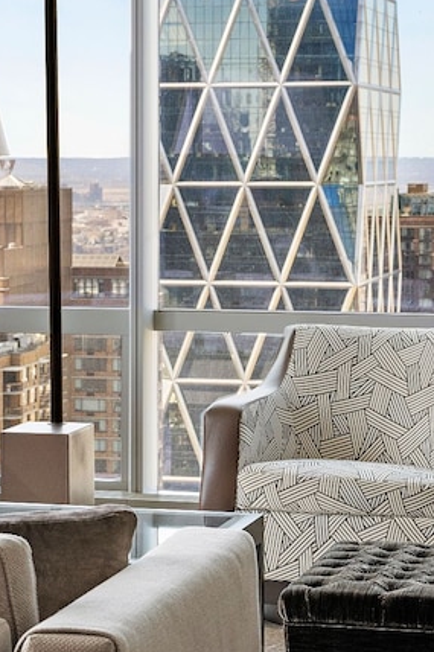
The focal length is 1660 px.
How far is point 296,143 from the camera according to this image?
18.7ft

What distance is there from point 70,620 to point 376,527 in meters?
2.43

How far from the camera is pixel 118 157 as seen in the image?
5831 millimetres

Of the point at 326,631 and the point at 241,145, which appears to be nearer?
the point at 326,631

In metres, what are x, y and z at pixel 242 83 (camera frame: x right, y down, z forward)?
(0.09, -0.84, 5.72)

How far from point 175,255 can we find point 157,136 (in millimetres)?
421

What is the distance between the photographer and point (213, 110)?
575cm

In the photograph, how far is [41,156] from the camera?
5914mm

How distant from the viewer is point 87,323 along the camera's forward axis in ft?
19.3

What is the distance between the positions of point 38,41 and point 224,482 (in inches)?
76.5

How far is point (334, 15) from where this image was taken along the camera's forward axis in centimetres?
564

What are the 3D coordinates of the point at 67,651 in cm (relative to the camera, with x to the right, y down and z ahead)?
(-19, 42, 216)

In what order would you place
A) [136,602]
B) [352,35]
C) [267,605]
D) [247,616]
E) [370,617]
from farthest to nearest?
[352,35], [267,605], [370,617], [247,616], [136,602]

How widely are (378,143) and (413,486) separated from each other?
1508 millimetres

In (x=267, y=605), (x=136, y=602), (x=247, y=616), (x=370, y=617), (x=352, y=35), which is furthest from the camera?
(x=352, y=35)

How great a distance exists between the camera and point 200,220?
5.80m

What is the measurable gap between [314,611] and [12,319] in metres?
2.57

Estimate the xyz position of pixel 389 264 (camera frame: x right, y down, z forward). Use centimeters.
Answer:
(58, -21, 567)

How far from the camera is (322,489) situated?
4.62m

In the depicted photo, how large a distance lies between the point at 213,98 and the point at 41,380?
3.88 ft

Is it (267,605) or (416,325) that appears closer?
(267,605)

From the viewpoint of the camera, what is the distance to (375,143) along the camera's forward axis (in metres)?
5.66

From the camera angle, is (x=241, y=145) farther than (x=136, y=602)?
Yes
